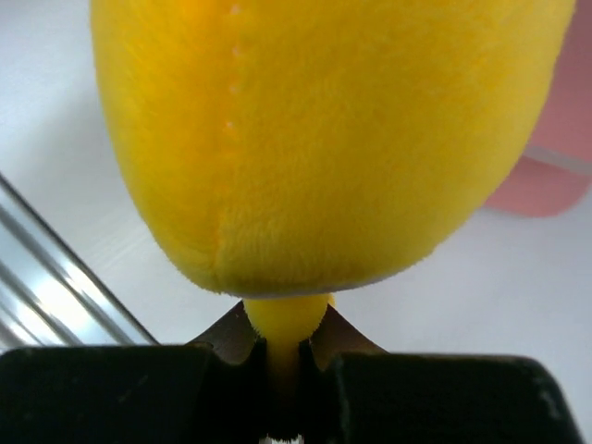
is the spot at pixel 515,321 further away than 24 in from cam

No

depth of the spot at pixel 81,298

The depth is 11.9 in.

So how far away from us is the spot at pixel 50,393 in this picture?

Around 1.2 in.

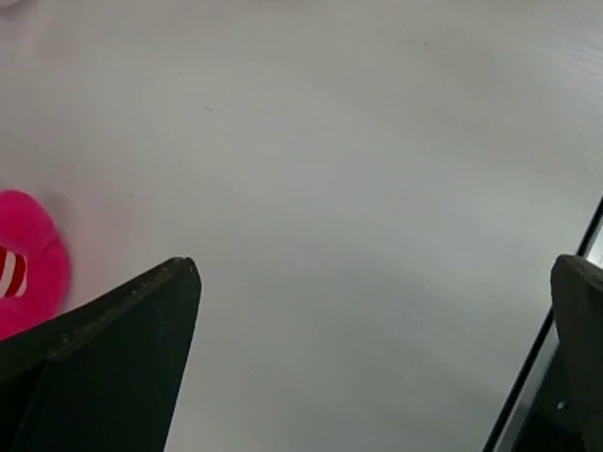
is the spot at pixel 115,111 further away than 30 in from cam

No

depth of the spot at pixel 76,27

The depth is 19.5 in.

So how far away from us is the spot at pixel 326,448 in this picture?

Around 16.4 in.

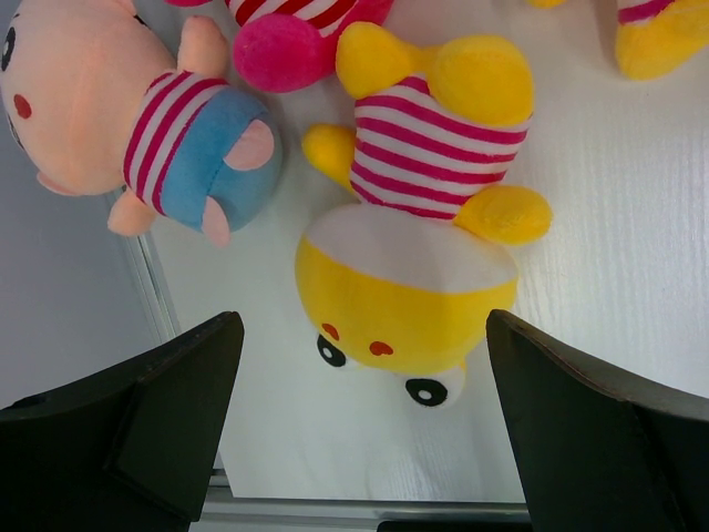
is the spot at pixel 546,17 further away than 20 in from cam

No

depth of the spot at pixel 635,488

The depth is 2.6 in.

So how far away from us is the spot at pixel 319,259 in this picture?

Around 8.7 in.

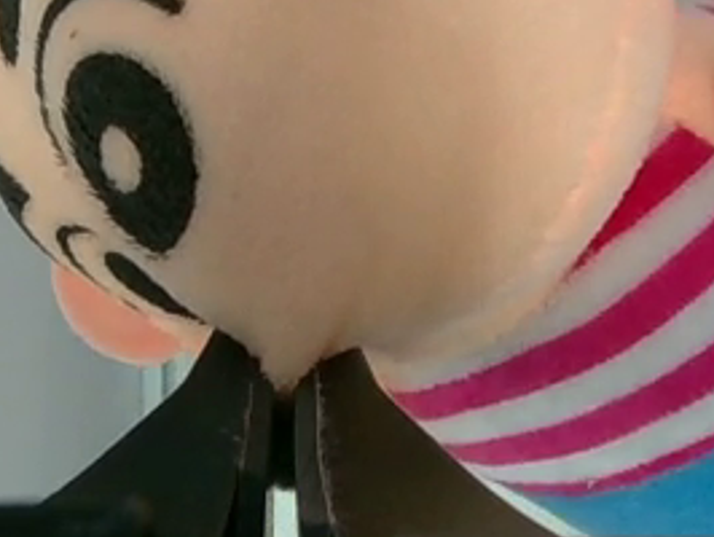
is the spot at pixel 210,210 further away than 2 in from cam

Yes

depth of the spot at pixel 165,22

The depth is 4.0 in.

So how far away from us is the spot at pixel 524,390 in this picture?

Around 5.6 in.

